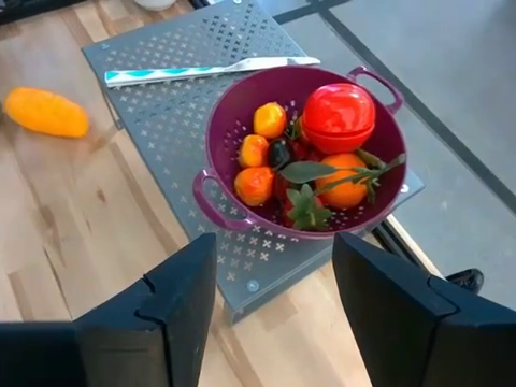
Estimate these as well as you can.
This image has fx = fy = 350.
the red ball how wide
5.4 cm

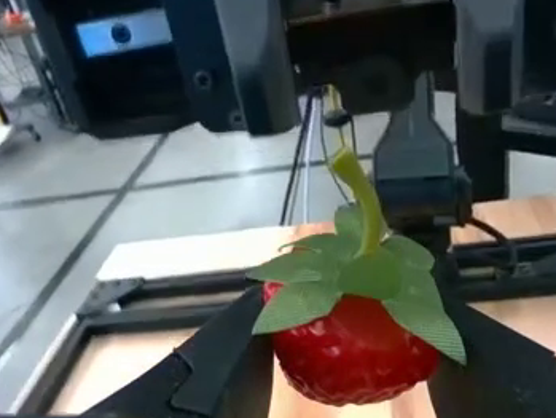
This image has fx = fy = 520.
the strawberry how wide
2.3 cm

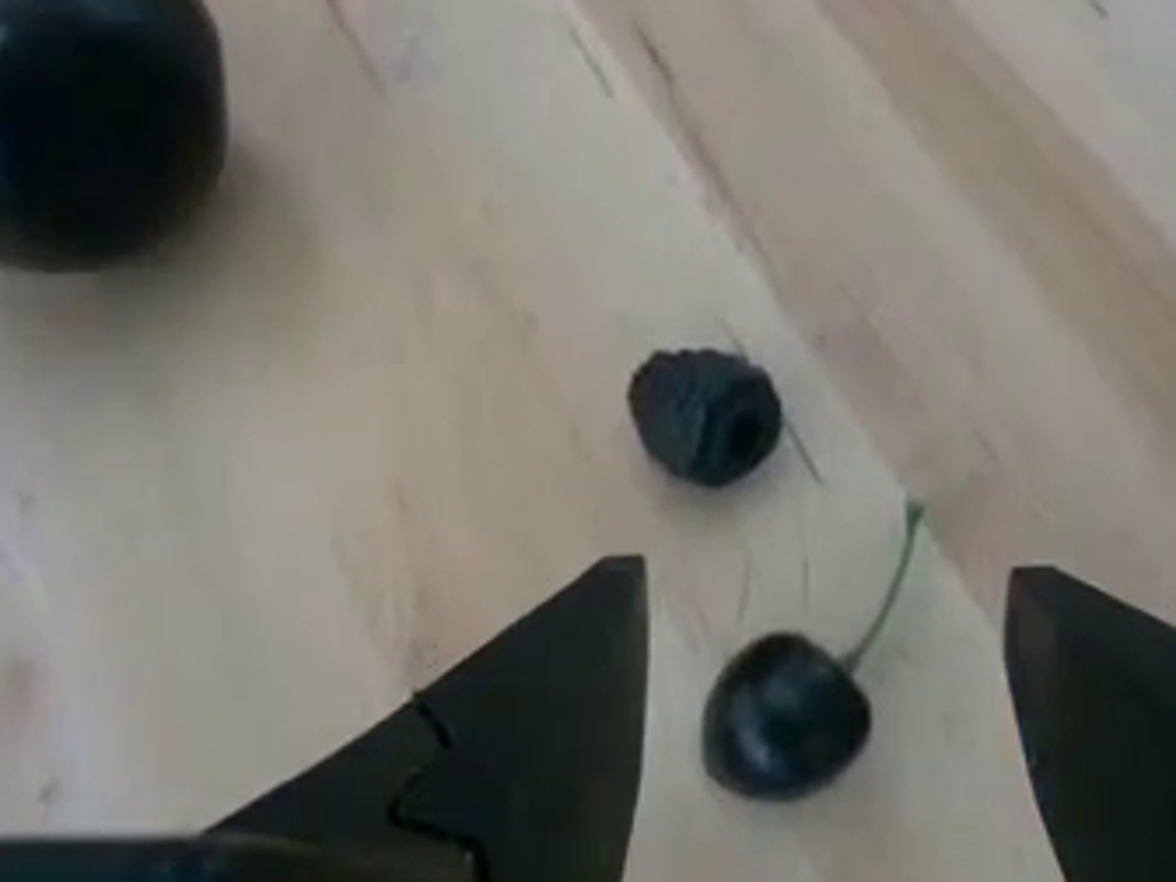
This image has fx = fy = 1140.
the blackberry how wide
2.5 cm

